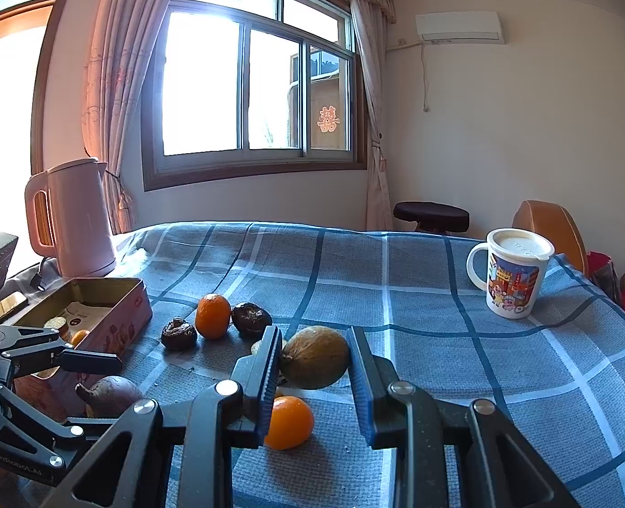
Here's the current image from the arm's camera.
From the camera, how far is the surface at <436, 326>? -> The camera is 291 millimetres from the surface at <436, 326>.
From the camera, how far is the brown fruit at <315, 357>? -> The camera is 99 millimetres from the brown fruit at <315, 357>.
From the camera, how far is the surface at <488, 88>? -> The camera is 1657 millimetres from the surface at <488, 88>.
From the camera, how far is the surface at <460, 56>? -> The camera is 1705 millimetres from the surface at <460, 56>.
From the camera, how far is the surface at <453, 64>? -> The camera is 1776 millimetres from the surface at <453, 64>.
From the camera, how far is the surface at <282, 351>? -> The camera is 109 millimetres from the surface at <282, 351>.
